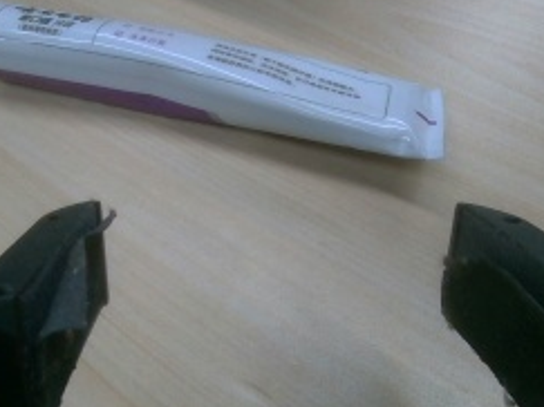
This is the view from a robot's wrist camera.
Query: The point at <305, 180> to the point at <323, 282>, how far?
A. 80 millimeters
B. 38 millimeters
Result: B. 38 millimeters
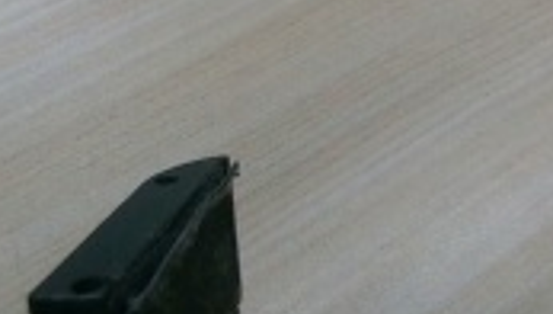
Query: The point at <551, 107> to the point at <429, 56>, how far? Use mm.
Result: 31 millimeters
